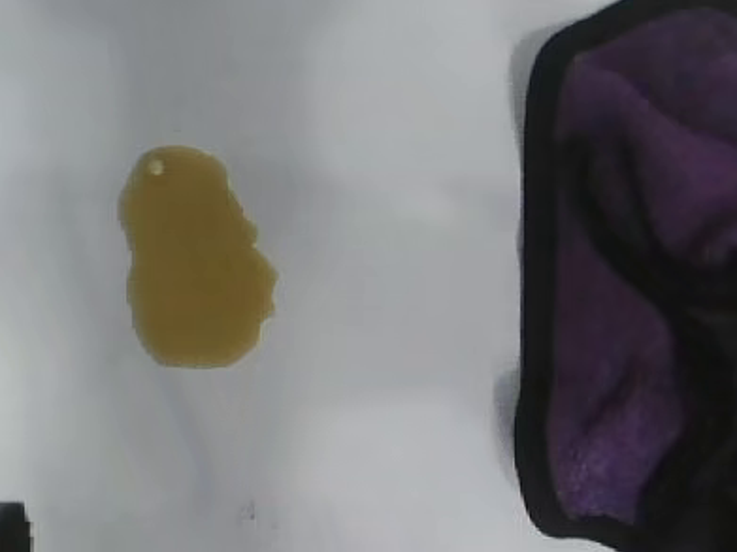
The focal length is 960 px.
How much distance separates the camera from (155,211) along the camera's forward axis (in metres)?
0.312

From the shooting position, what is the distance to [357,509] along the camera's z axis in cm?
29.1

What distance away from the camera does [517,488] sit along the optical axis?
280 millimetres

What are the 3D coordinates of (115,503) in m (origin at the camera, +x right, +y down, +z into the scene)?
(-0.083, 0.075, 0.312)

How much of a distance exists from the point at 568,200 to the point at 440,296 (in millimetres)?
46

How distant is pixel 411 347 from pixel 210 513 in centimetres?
8.4

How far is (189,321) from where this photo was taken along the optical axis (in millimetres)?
308

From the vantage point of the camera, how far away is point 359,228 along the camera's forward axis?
295 mm

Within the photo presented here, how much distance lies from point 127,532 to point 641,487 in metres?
0.162

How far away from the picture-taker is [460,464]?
0.284m

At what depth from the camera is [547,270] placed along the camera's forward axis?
27.6cm

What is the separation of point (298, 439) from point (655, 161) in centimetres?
13.2

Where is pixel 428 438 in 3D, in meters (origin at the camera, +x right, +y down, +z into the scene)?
(0.018, 0.049, 0.287)

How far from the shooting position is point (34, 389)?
12.66 inches
